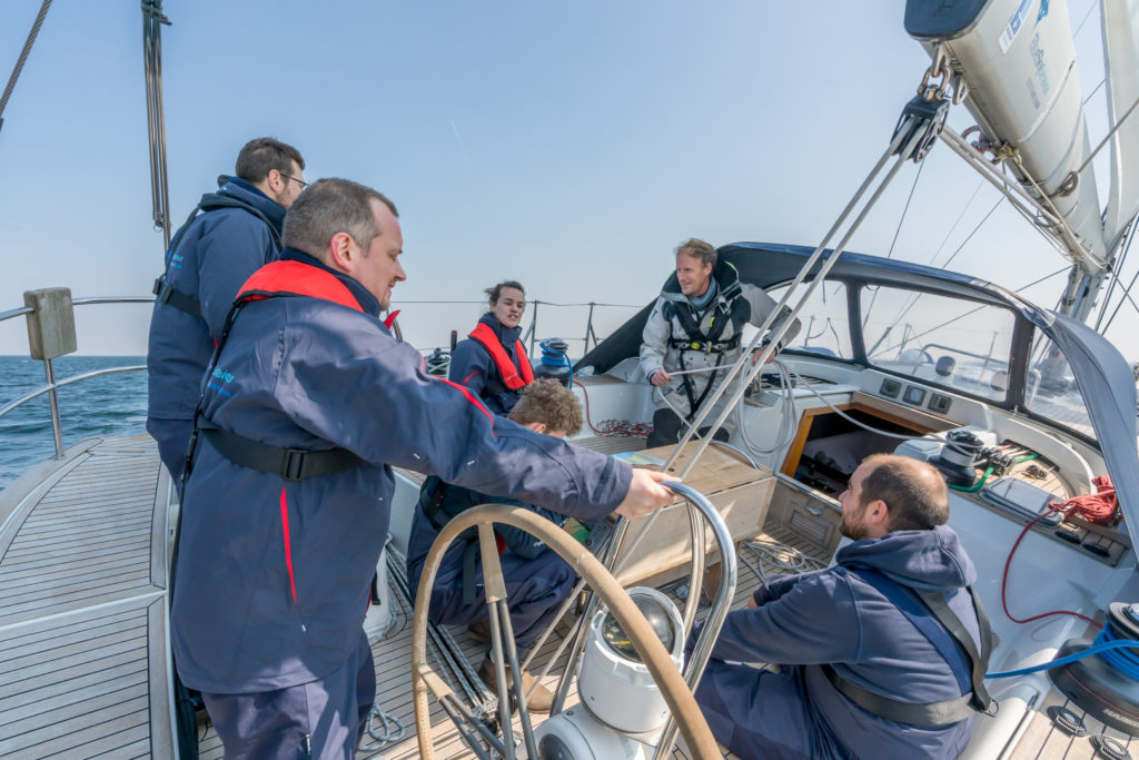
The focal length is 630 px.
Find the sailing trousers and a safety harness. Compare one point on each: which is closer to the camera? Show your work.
Sailing trousers: pixel (171, 443), depth: about 192.2 cm
Safety harness: pixel (258, 450), depth: about 115.4 cm
Compare the depths: 115.4 < 192.2
Answer: safety harness
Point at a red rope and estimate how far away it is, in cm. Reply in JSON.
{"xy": [1006, 581], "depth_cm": 227.9}
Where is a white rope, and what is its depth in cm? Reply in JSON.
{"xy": [852, 420], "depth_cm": 306.9}
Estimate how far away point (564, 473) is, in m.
1.18
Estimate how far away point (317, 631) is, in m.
1.23
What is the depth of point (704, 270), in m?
3.16
